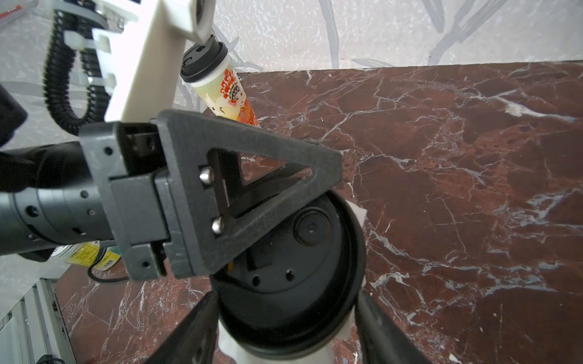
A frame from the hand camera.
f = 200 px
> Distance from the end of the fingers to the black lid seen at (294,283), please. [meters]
0.008
